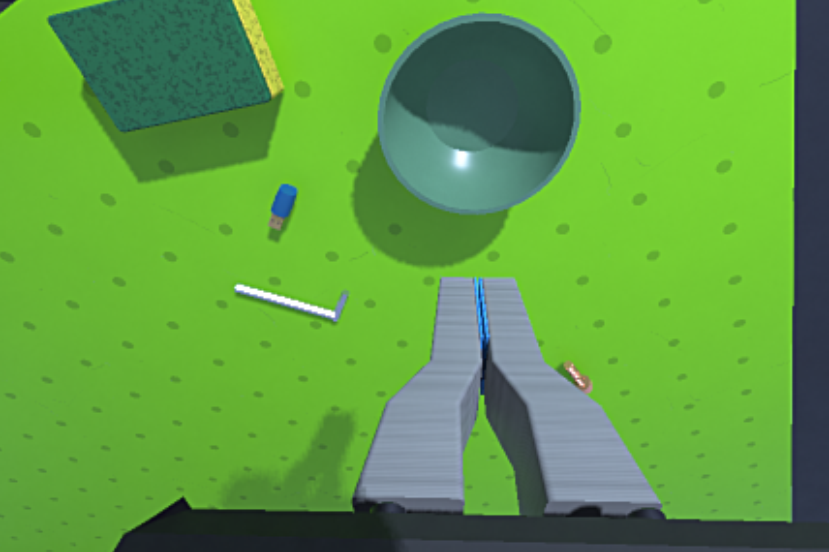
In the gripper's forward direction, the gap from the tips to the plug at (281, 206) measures 125 mm.
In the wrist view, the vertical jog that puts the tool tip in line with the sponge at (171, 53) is 57 mm up.
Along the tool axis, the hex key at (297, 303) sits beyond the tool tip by 136 mm.
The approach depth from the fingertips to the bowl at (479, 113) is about 136 mm.
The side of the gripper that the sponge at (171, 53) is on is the left.
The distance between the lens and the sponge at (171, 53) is 182 mm.
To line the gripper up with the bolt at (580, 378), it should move 113 mm right and 211 mm down.
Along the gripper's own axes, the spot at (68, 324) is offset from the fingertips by 316 mm left, 151 mm down and 135 mm forward.
